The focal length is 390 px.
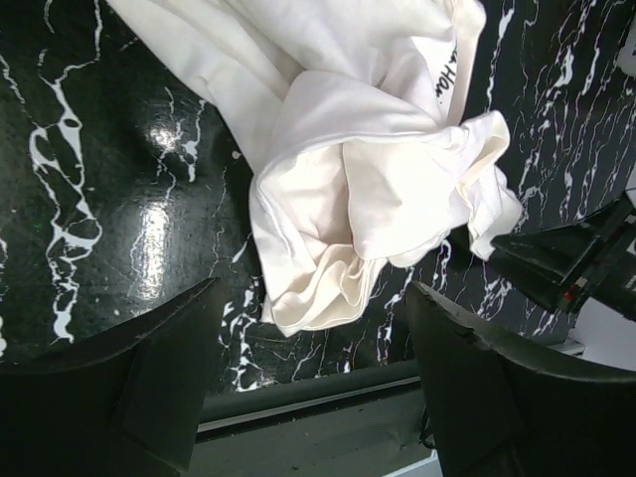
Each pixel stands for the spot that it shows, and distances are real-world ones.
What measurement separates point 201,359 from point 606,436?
103 millimetres

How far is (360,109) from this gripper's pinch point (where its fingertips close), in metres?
0.12

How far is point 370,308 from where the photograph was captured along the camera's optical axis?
0.38m

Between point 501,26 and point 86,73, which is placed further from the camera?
point 501,26

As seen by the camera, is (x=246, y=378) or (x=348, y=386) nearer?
(x=246, y=378)

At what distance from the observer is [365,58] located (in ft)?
0.82

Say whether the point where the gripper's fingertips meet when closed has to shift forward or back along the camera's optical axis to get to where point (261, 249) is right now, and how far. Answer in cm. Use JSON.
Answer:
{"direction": "forward", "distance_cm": 11.9}

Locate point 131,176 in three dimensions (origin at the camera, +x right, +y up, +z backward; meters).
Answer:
(-0.116, 0.041, -0.238)

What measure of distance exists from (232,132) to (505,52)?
0.944 feet

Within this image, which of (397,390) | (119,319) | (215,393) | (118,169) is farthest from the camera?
(397,390)

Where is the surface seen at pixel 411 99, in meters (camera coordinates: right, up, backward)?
(0.058, 0.089, -0.240)

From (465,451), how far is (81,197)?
0.769ft

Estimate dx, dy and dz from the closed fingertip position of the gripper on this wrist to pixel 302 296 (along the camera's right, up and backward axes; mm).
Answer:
(-11, -22, -147)

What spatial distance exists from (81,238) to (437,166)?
228 mm

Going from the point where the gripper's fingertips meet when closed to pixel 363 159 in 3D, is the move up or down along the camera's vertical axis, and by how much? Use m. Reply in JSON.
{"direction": "up", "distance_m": 0.073}

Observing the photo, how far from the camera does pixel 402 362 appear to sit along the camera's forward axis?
0.43 m

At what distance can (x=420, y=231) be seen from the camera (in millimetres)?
280

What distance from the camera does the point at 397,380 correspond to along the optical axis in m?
0.44

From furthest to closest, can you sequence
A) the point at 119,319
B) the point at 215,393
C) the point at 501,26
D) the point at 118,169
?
the point at 501,26 > the point at 215,393 > the point at 119,319 > the point at 118,169

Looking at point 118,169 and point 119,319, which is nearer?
point 118,169

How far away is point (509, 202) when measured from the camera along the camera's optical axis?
15.93 inches

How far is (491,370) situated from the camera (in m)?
0.08

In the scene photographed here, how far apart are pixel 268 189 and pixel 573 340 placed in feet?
2.35

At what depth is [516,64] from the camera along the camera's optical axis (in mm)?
386

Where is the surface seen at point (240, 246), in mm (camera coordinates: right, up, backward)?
(-59, -4, -290)

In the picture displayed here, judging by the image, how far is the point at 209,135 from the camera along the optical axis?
254 mm

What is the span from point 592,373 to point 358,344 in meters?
0.33
